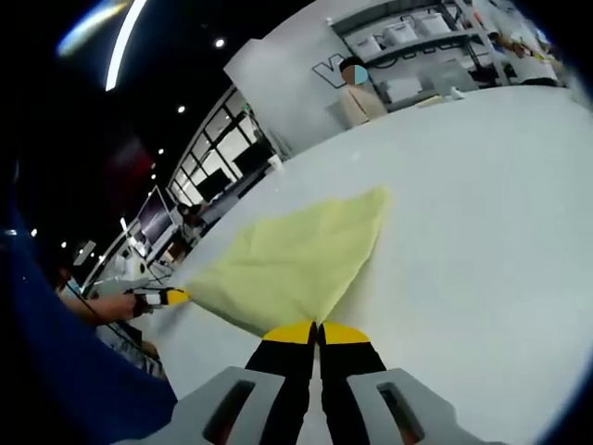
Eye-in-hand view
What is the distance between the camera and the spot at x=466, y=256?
about 11.6 centimetres
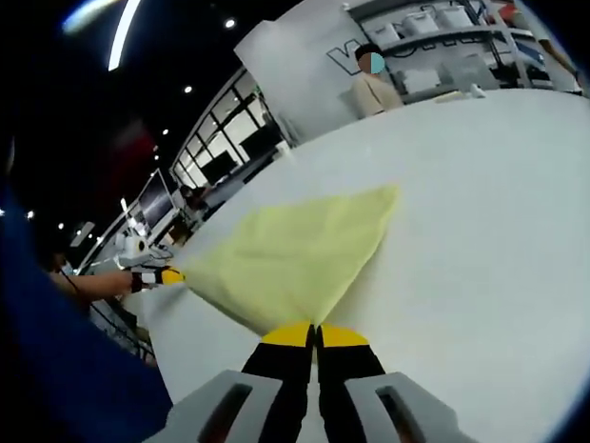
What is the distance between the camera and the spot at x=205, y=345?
about 19.7 centimetres
